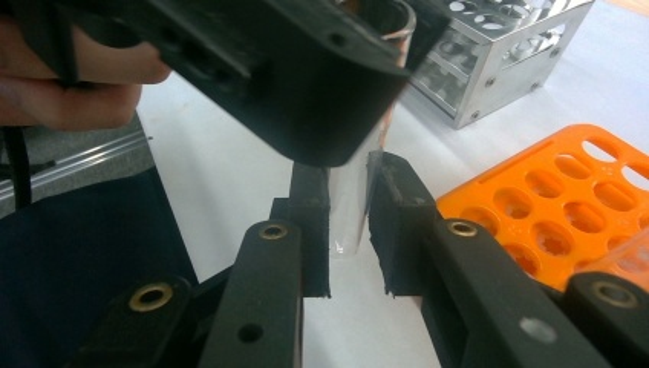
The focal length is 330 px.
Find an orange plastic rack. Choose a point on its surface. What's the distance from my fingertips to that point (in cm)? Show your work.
Where the fingertips would meet: at (350, 203), depth ~ 11.2 cm
Orange plastic rack: at (559, 201), depth ~ 16.0 cm
Forward = object depth - fingertip depth = 16.0 - 11.2 = 4.8 cm
Right of the fingertips ~ 10.5 cm
Down from the fingertips ~ 0.2 cm
Distance = sqrt(forward**2 + right**2 + down**2) = sqrt(4.8**2 + 10.5**2 + 0.2**2) = 11.5 cm
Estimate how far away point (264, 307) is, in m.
0.053
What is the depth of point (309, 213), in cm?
7.5
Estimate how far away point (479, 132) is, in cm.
25.7
